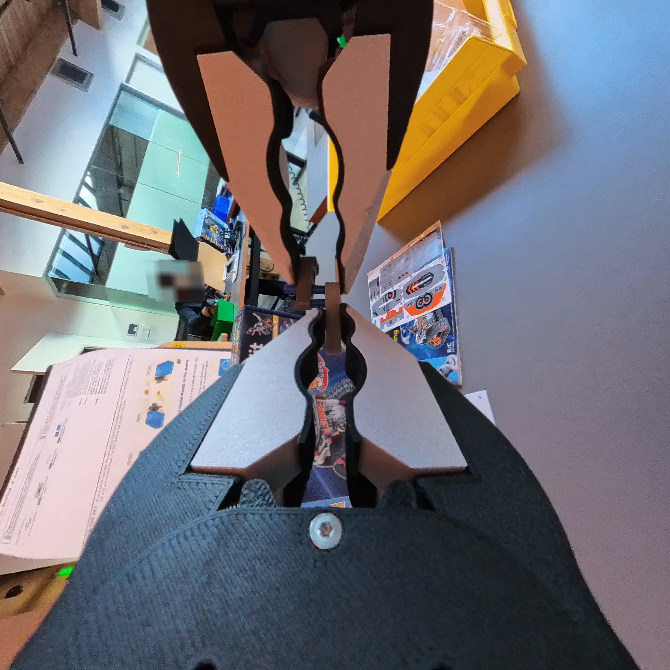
how far is it point (198,360) to point (131,235)
Answer in cm. Just the number.
Answer:
293.8
distance camera point (486,442)
Answer in cm. Just the number.
Answer:
6.9
What's the depth of point (71,56) in this frame, in cm? Just the number.
Answer:
431.3
How much distance lies between point (34,223) and point (486,442), point to point, in cm? Just the number.
Answer:
517.8
Next, the distance between point (71,56) and point (183,96). Answer in cm. Just the number.
Answer:
715.7
What's the distance to point (198,360) from the camera position, in cm? Just the number.
Answer:
48.1
Which one's nearer, point (131,235) or point (183,96)?
Answer:
point (183,96)
I want to know how far point (34,223) is from the camera. Answer in cm. Just the number.
Answer:
342.4
